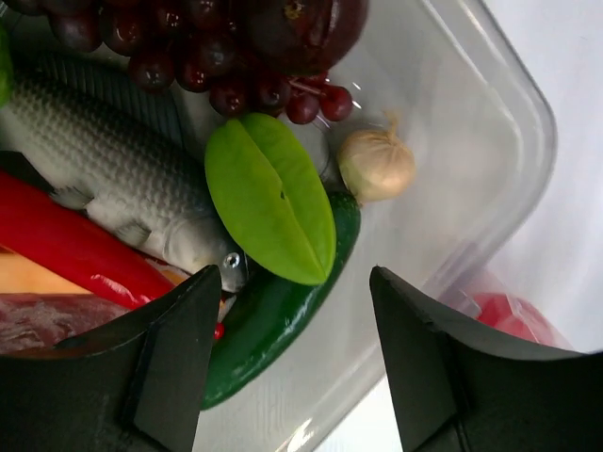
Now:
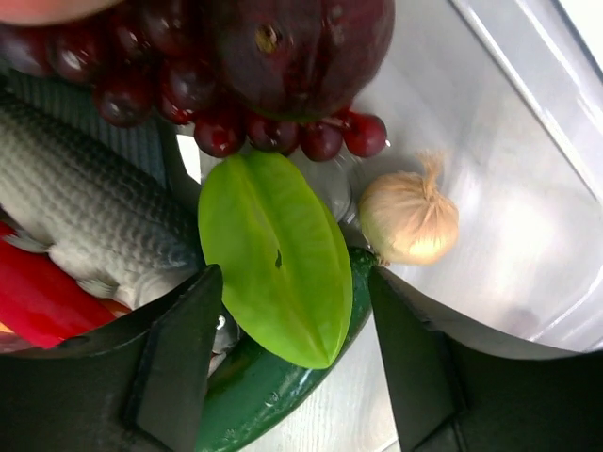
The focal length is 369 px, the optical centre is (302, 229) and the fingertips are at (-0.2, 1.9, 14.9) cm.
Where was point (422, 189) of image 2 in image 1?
[387, 137]
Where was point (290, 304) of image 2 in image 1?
[293, 227]
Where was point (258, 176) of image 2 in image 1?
[254, 134]
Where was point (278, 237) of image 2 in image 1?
[279, 176]
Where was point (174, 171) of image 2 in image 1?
[188, 134]
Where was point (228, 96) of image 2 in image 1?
[243, 64]
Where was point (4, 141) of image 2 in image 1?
[43, 111]
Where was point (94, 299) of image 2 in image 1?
[129, 247]
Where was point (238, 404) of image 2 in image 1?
[255, 333]
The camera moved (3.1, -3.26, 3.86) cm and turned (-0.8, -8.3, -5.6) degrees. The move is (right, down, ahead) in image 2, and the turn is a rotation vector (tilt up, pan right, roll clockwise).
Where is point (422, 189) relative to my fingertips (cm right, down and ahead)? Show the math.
Same point in image 1: (387, 137)
Lens distortion: small
Corrected for the turn = (387, 137) rotated by (0.8, 8.3, 5.6) degrees = (455, 139)
Parallax in y = 139 - 189 = -50 px
Pixels from centre = 139 - 229 = -90 px
Depth = (focal length * move down - pixels from centre * move ahead) / parallax = (369 * (-3.26) - (-90) * 3.86) / (-50) = (-1202.94 - (-347.4)) / (-50) = -855.54 / (-50) = 17.1 cm
Right of the camera = (x - centre x) * depth / focal length = (422 - 302) * 17.1 / 369 = 5.6 cm
Down from the camera = (y - centre y) * depth / focal length = (189 - 229) * 17.1 / 369 = -1.9 cm
Offset = (right, down, depth) - fingertips = (5.6, -1.9, 17.1) - (-0.2, 1.9, 14.9) = (5.8, -3.8, 2.2) cm
Between the fingers? no
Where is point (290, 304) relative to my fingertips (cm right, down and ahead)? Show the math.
Same point in image 1: (293, 227)
Lens distortion: small
Corrected for the turn = (293, 227) rotated by (0.8, 8.3, 5.6) degrees = (347, 224)
Parallax in y = 224 - 304 = -80 px
Pixels from centre = 224 - 229 = -5 px
Depth = (focal length * move down - pixels from centre * move ahead) / parallax = (369 * (-3.26) - (-5) * 3.86) / (-80) = (-1202.94 - (-19.3)) / (-80) = -1183.64 / (-80) = 14.8 cm
Right of the camera = (x - centre x) * depth / focal length = (290 - 302) * 14.8 / 369 = -0.5 cm
Down from the camera = (y - centre y) * depth / focal length = (304 - 229) * 14.8 / 369 = 3.0 cm
Offset = (right, down, depth) - fingertips = (-0.5, 3.0, 14.8) - (-0.2, 1.9, 14.9) = (-0.3, 1.1, -0.1) cm
Between the fingers? yes
